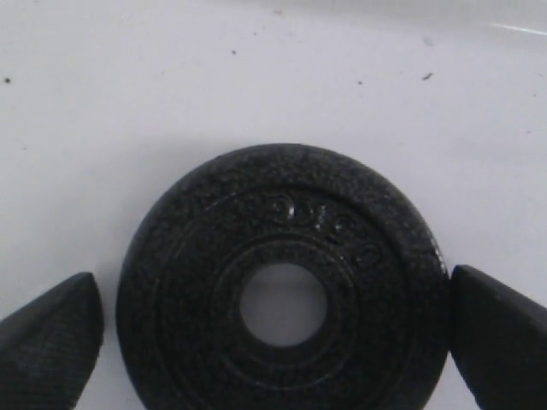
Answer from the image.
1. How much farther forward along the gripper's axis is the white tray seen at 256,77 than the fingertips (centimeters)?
About 2.6 centimeters.
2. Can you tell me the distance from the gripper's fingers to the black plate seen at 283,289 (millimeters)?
Around 6 millimeters, I'd say.
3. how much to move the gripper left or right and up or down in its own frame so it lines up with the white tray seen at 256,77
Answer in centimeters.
Move the gripper 0.6 centimeters to the left and 6.1 centimeters up.
